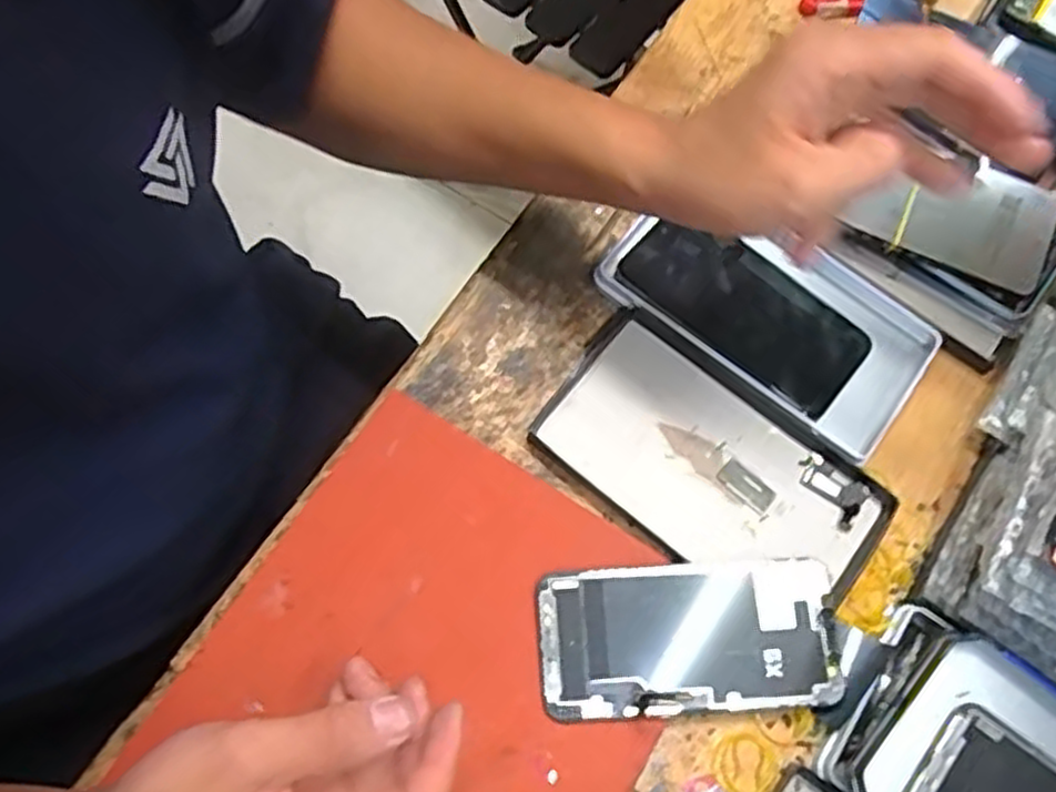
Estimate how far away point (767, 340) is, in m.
0.47
